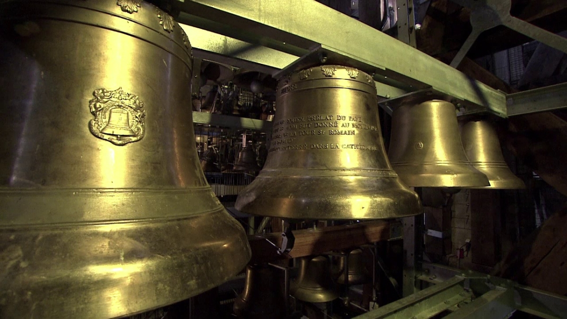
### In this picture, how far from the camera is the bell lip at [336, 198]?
139.4 cm.

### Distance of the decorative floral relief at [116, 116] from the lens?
100.9 cm.

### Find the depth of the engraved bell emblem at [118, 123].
100.7 cm.

